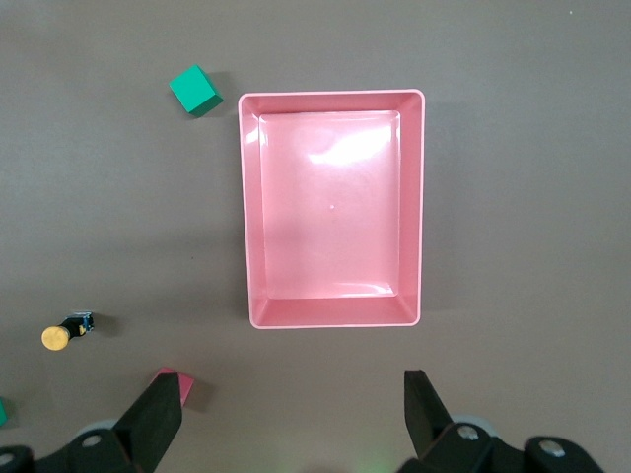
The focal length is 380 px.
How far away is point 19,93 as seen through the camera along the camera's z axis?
583 millimetres

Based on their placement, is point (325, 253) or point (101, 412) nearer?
point (325, 253)

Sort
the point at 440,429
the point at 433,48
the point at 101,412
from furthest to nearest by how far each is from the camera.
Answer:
1. the point at 101,412
2. the point at 433,48
3. the point at 440,429

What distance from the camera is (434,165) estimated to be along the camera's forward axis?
0.597 metres

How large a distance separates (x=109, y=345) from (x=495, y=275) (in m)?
0.668

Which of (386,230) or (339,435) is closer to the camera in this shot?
(386,230)

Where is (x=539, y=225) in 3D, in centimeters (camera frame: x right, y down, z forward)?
(35.9, -2.1, 61.2)

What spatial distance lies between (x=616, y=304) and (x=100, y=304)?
874 millimetres

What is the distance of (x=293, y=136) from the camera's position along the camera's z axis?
59.1cm

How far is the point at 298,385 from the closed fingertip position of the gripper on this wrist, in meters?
0.544

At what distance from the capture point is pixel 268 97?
0.501m

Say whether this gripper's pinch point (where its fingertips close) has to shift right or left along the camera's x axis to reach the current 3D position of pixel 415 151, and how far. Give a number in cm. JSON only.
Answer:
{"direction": "right", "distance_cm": 14.6}

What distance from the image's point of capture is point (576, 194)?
23.72 inches

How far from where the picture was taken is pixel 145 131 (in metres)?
0.593

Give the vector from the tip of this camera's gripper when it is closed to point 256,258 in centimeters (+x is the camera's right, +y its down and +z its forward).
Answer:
(-8.1, -2.9, 41.3)

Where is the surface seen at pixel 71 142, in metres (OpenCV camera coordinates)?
(-0.389, -0.151, 0.597)

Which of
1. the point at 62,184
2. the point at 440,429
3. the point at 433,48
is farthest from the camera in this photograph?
the point at 62,184

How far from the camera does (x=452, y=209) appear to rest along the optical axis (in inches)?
23.99

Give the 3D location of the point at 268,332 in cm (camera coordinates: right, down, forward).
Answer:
(-8.4, 16.1, 65.1)

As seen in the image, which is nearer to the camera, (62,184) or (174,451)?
(62,184)

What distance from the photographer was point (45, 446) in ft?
2.286

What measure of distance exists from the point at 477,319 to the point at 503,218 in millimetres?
175

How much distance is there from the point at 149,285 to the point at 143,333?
89mm

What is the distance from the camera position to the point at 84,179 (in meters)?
0.607

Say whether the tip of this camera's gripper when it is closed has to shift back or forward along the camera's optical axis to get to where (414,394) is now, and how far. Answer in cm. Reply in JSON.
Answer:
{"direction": "back", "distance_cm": 3.1}

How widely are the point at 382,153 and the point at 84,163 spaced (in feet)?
1.548

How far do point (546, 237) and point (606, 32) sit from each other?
0.314m
